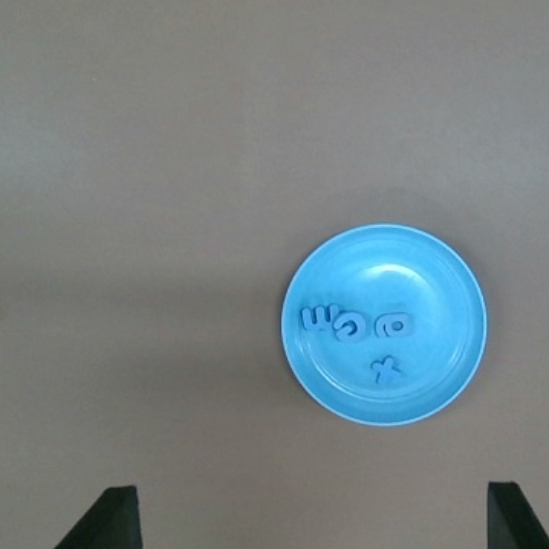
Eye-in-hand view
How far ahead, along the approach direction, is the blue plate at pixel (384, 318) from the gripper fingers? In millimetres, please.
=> Looks like 424 millimetres.
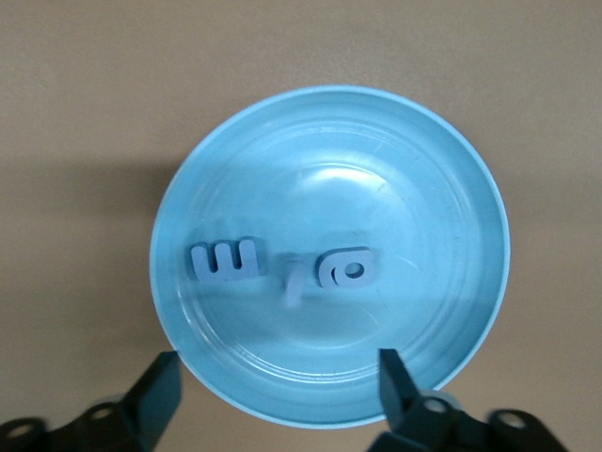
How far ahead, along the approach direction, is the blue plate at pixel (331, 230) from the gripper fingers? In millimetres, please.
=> Looks like 58 millimetres.
